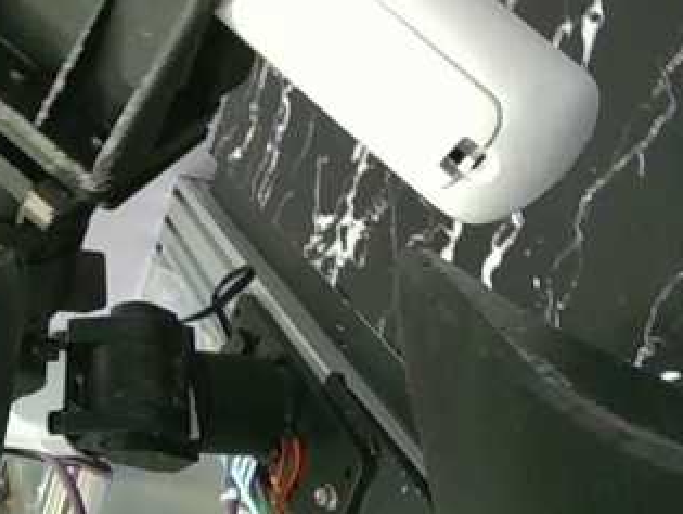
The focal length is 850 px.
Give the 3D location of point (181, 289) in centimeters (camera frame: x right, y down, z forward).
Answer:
(-14.3, 2.8, 74.8)

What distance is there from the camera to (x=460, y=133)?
18.0 cm

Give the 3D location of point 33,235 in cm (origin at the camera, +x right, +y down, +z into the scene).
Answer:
(-10.1, -0.7, 26.9)

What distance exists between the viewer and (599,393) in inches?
3.52

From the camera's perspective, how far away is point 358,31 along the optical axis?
180 mm

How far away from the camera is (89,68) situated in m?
0.207

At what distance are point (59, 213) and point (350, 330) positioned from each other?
325 mm

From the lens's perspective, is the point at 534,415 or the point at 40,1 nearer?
the point at 534,415

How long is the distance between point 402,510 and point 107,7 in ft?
1.087

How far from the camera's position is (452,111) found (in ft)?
0.586

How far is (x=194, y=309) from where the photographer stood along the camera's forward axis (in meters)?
0.717

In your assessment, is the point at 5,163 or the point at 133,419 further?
the point at 133,419

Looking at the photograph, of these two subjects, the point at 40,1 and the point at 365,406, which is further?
the point at 365,406

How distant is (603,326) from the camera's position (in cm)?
36.6

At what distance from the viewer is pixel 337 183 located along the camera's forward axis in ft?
1.828

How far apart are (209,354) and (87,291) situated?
0.202 meters

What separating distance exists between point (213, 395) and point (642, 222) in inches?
10.52
